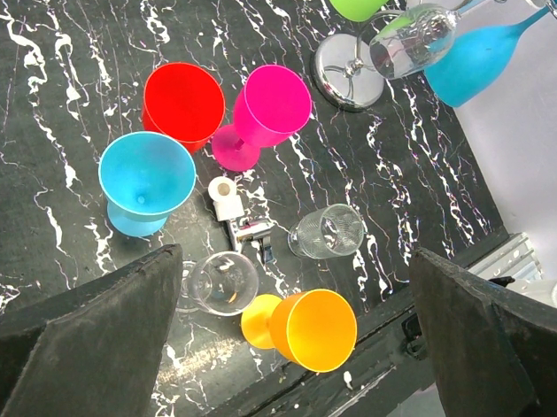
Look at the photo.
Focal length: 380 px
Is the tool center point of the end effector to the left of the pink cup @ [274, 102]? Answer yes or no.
No
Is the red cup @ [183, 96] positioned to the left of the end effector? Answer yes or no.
Yes
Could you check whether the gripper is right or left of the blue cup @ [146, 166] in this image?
right
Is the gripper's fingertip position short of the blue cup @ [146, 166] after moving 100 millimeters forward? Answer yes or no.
Yes
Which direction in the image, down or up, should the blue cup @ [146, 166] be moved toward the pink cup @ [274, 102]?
up
